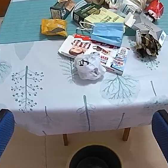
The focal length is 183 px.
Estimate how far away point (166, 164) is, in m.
0.849
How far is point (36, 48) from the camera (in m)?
0.505
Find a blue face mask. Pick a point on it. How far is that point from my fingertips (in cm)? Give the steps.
Where the fingertips would meet: pixel (80, 109), depth: about 13.1 cm
Blue face mask: pixel (107, 34), depth: about 47.8 cm
Forward = object depth - fingertip depth = 47.8 - 13.1 = 34.7 cm
Right of the fingertips: about 7.2 cm
Down from the fingertips: about -10.9 cm
Straight-line distance = sqrt(forward^2 + right^2 + down^2) = sqrt(34.7^2 + 7.2^2 + (-10.9)^2) = 37.1 cm
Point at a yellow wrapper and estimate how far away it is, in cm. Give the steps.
Position in the image: (54, 27)
Opposite edges: (41, 28), (66, 28)
Apparent span = 66 - 41 = 25 px
True span: about 7.4 cm
Distance = focal length * true span / apparent span = 183 * 7.4 / 25 = 54.2 cm
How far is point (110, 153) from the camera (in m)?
0.743
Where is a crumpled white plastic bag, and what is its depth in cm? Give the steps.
Position in the image: (90, 66)
Opposite edges: (84, 53), (95, 80)
Apparent span = sqrt((95 - 84)^2 + (80 - 53)^2) = 29 px
True span: about 6.7 cm
Distance = focal length * true span / apparent span = 183 * 6.7 / 29 = 42.3 cm
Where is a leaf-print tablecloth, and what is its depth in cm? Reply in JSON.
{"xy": [34, 86], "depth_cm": 42.8}
